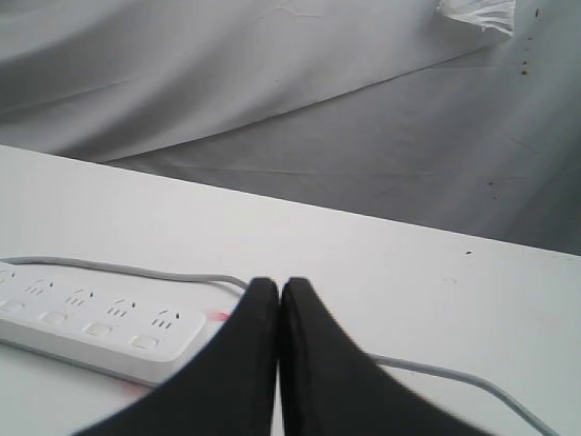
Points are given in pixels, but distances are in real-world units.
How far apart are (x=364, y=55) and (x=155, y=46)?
49.4cm

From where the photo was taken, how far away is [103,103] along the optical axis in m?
1.31

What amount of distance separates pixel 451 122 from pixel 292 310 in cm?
110.1

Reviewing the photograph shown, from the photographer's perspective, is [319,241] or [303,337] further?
[319,241]

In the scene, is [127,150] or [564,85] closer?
[564,85]

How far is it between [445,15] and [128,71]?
2.425 feet

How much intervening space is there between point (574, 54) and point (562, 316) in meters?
0.69

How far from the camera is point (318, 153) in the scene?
1227 millimetres

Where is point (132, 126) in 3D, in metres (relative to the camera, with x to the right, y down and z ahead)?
(-0.409, -0.235, 1.319)

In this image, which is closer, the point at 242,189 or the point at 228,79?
the point at 228,79

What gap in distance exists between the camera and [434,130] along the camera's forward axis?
113.9 cm

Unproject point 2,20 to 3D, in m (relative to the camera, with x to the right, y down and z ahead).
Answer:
(-0.719, -0.493, 1.265)

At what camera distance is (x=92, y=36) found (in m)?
1.23

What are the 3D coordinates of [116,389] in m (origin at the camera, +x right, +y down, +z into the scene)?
(-0.129, 0.126, 0.388)

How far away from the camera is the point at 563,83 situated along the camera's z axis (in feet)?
3.40

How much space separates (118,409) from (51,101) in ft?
3.85

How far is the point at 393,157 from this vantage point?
1.19 m

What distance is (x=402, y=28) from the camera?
3.503 feet

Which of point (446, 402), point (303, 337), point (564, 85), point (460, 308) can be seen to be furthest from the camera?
point (564, 85)

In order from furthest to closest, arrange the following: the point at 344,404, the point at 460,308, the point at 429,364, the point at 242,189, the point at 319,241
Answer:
the point at 242,189 → the point at 319,241 → the point at 460,308 → the point at 429,364 → the point at 344,404

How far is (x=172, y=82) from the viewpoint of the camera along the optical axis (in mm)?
1242

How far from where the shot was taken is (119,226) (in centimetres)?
62.9

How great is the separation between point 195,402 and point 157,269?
499 mm
